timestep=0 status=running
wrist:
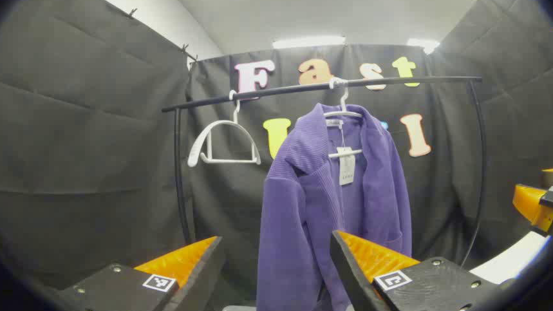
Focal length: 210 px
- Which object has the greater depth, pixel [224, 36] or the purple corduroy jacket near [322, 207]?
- pixel [224, 36]
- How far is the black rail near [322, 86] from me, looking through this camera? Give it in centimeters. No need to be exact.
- about 46 centimetres
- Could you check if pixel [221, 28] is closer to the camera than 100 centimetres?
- no
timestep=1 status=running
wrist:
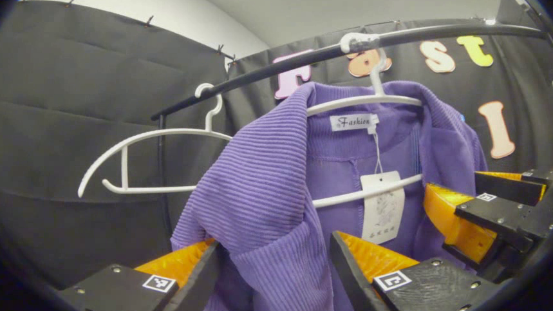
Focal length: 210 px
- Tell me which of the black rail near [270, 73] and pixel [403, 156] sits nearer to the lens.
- pixel [403, 156]
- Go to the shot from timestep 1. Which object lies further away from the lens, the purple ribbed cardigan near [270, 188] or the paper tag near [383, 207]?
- the paper tag
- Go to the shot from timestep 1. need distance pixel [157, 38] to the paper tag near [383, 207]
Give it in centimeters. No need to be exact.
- about 134 centimetres
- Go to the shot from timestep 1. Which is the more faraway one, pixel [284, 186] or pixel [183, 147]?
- pixel [183, 147]
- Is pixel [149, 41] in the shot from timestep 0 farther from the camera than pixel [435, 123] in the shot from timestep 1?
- yes
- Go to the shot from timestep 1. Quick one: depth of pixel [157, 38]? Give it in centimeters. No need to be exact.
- about 87 centimetres
